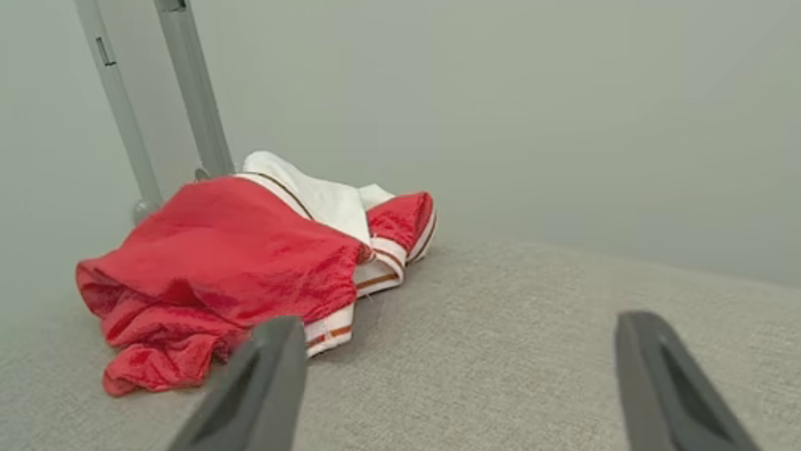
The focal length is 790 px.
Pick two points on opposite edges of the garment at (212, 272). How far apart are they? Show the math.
Actual size ≈ 21.1 cm
Edge pixels: (86, 305), (433, 215)
Size in pixels = sqrt((433 - 86)^2 + (305 - 215)^2) = 358 px
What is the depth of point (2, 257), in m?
0.92
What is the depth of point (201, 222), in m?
0.45
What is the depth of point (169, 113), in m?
1.07
